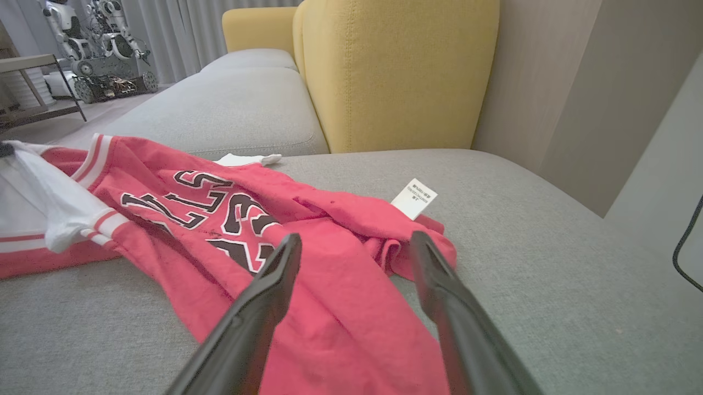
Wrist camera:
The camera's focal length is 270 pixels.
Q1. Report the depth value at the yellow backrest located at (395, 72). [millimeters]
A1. Estimated at 472 millimetres.

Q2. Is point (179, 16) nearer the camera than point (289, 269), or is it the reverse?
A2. Should be point (289, 269).

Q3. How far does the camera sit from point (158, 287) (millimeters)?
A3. That's 199 millimetres.

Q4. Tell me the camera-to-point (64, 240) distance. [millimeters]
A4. Roughly 192 millimetres from the viewpoint.

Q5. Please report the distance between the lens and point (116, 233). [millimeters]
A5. 193 millimetres, roughly.

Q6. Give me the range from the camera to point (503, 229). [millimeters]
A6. Somewhere near 264 millimetres.

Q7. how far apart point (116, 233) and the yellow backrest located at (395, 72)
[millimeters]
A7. Just about 460 millimetres.

